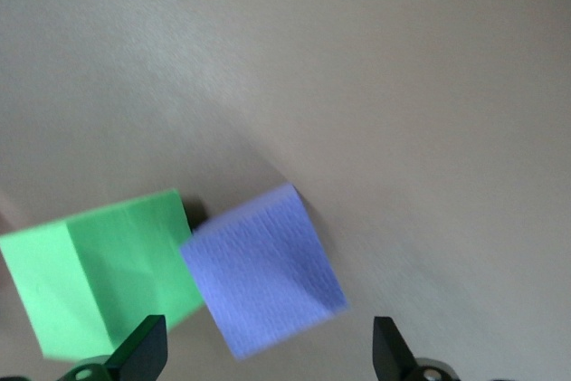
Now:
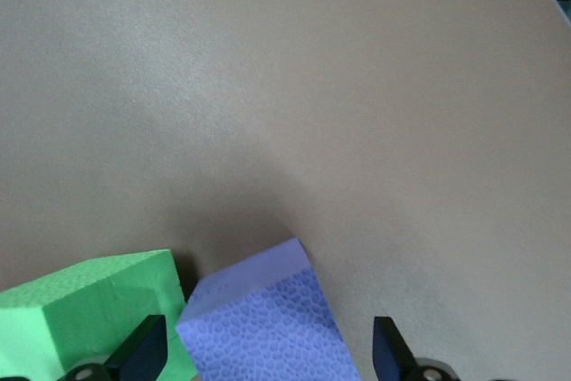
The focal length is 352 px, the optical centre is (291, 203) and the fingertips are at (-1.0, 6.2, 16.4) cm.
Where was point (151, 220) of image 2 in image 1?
[157, 169]
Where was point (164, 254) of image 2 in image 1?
[172, 194]
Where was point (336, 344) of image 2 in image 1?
[323, 267]
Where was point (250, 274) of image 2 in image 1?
[246, 208]
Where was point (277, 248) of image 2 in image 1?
[273, 190]
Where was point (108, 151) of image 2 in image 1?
[116, 106]
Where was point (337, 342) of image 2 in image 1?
[325, 265]
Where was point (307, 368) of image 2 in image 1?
[297, 288]
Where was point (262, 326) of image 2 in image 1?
[254, 248]
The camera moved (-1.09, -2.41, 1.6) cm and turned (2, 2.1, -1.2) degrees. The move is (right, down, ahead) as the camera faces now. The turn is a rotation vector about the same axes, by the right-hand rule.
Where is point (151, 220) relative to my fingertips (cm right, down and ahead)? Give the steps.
Match in image 1: (157, 169)
Lens distortion: small
With the camera's turn undone = (157, 169) rotated by (-2, -2.1, 1.2) degrees = (143, 178)
Parallax in y = 178 - 220 = -42 px
Pixels from centre = 178 - 203 = -25 px
Depth = (focal length * move down - pixels from centre * move ahead) / parallax = (352 * (-2.41) - (-25) * 1.6) / (-42) = (-848.32 - (-40)) / (-42) = -808.32 / (-42) = 19.2 cm
Right of the camera = (x - centre x) * depth / focal length = (151 - 291) * 19.2 / 352 = -7.6 cm
Down from the camera = (y - centre y) * depth / focal length = (220 - 203) * 19.2 / 352 = 0.9 cm
Offset = (right, down, depth) - fingertips = (-7.6, 0.9, 19.2) - (-1.0, 6.2, 16.4) = (-6.6, -5.3, 2.8) cm
Would the fingertips close on that exact spot? no
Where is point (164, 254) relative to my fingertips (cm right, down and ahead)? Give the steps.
Match in image 1: (172, 194)
Lens distortion: small
With the camera's turn undone = (172, 194) rotated by (-2, -2.1, 1.2) degrees = (158, 204)
Parallax in y = 204 - 254 = -50 px
Pixels from centre = 204 - 203 = 1 px
Depth = (focal length * move down - pixels from centre * move ahead) / parallax = (352 * (-2.41) - 1 * 1.6) / (-50) = (-848.32 - 1.6) / (-50) = -849.92 / (-50) = 17.0 cm
Right of the camera = (x - centre x) * depth / focal length = (164 - 291) * 17.0 / 352 = -6.1 cm
Down from the camera = (y - centre y) * depth / focal length = (254 - 203) * 17.0 / 352 = 2.5 cm
Offset = (right, down, depth) - fingertips = (-6.1, 2.5, 17.0) - (-1.0, 6.2, 16.4) = (-5.1, -3.7, 0.6) cm
Would the fingertips close on that exact spot? no
